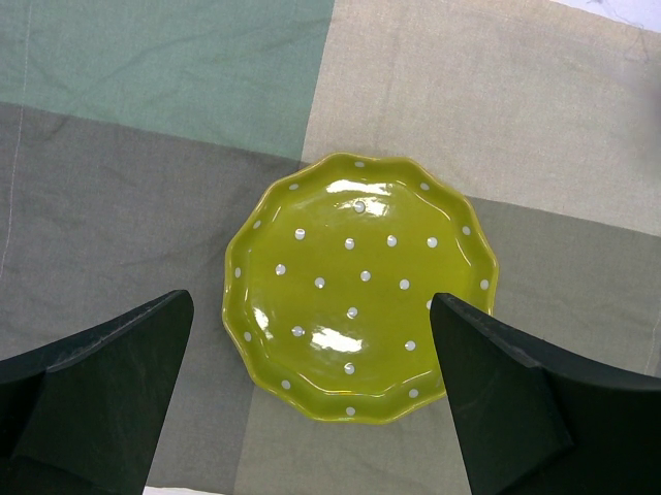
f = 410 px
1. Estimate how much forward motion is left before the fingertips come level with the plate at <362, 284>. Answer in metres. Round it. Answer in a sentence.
To be level with the plate at <362, 284>, the gripper must still advance 0.09 m.
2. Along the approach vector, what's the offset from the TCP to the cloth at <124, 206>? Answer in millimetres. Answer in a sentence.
Projected onto the approach axis, the distance from the fingertips to the cloth at <124, 206> comes to 122 mm.
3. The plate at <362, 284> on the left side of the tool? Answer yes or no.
no
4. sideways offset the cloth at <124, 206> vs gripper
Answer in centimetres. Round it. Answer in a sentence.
Lining my fingers up with the cloth at <124, 206> takes a sideways move of 14 cm left.
